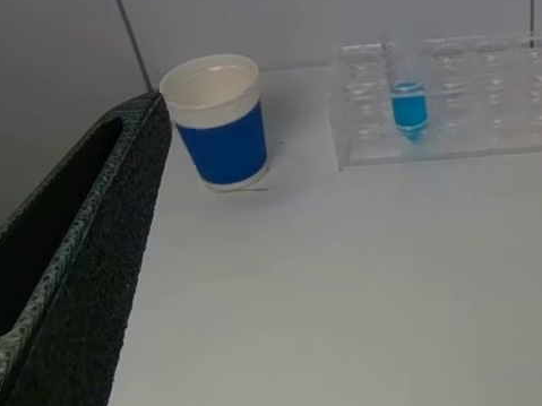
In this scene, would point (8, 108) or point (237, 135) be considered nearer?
point (237, 135)

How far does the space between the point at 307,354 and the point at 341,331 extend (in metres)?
0.027

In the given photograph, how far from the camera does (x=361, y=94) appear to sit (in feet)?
2.062

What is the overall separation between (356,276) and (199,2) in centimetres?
35.9

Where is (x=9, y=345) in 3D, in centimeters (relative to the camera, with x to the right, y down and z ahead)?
(-2.5, 1.4, 8.0)

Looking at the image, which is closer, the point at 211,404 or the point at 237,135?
the point at 211,404

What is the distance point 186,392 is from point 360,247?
0.156 metres

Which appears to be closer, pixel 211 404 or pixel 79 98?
pixel 211 404

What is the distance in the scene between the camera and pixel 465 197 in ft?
1.827

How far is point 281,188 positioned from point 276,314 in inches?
5.35

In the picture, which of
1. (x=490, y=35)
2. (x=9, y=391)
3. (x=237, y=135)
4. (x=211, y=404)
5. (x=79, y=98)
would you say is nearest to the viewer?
(x=9, y=391)

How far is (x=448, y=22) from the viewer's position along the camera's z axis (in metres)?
0.703

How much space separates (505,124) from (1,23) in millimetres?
541

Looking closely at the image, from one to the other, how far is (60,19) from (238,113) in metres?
0.317

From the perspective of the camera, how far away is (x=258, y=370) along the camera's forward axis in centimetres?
48.1

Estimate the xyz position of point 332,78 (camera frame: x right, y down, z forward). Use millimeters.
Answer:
(54, -107, 622)

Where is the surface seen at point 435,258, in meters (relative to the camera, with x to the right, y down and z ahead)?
(0.118, 0.040, 0.516)

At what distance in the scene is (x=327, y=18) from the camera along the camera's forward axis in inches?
28.56

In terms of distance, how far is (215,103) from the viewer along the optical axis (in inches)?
24.40

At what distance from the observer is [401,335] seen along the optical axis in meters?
0.472

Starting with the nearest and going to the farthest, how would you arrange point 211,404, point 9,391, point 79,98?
point 9,391 → point 211,404 → point 79,98

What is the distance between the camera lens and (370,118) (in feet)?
2.027

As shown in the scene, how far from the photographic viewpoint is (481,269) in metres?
0.497
